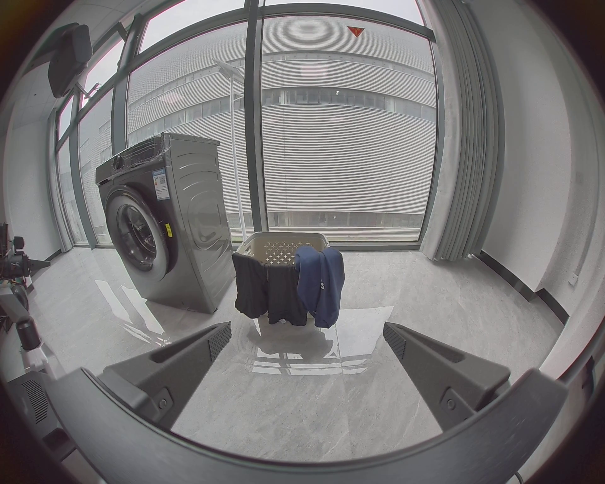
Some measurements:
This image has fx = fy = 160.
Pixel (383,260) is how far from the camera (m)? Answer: 1.208 m
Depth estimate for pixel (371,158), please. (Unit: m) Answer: 1.116 m
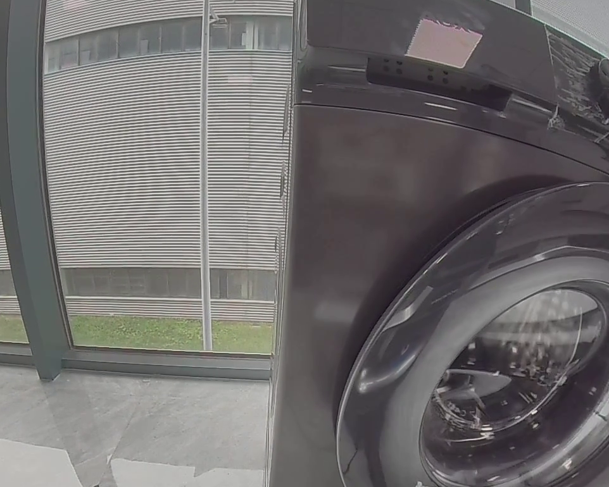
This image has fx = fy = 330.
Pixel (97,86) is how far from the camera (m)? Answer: 0.878 m
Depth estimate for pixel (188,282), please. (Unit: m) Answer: 1.029 m
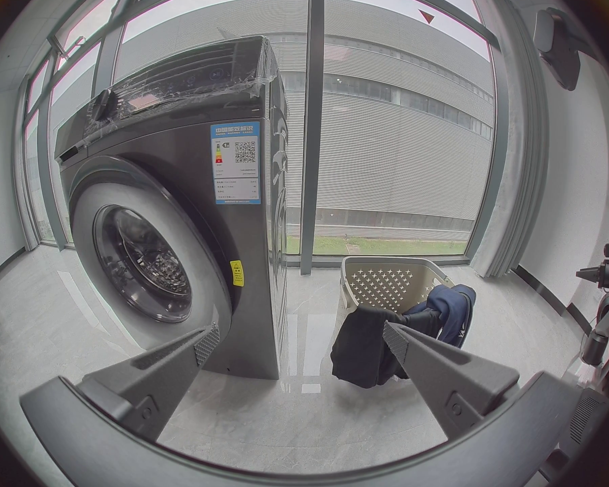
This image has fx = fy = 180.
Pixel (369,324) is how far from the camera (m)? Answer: 0.388 m
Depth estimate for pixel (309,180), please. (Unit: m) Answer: 0.825 m
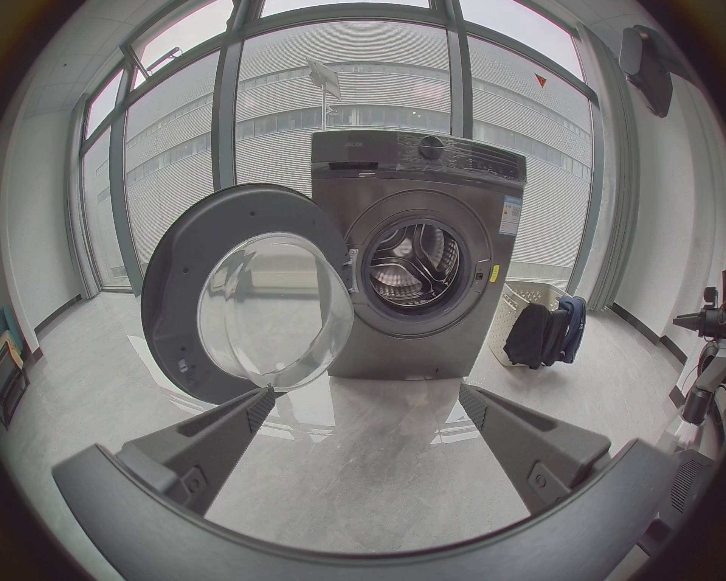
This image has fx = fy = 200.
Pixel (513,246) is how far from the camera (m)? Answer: 0.488 m
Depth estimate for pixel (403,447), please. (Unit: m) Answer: 0.504 m
